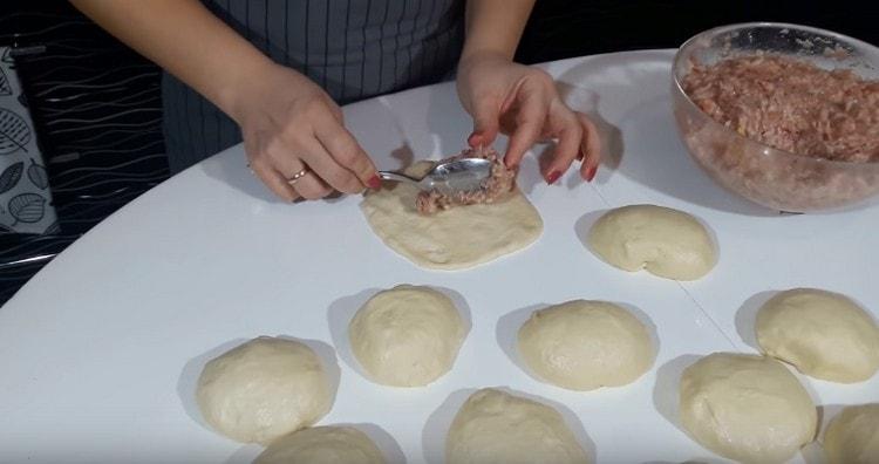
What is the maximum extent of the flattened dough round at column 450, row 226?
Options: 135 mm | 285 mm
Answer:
135 mm
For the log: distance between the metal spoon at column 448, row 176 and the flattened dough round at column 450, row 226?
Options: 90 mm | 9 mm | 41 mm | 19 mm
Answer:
41 mm
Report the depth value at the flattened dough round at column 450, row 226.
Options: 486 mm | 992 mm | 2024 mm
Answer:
992 mm
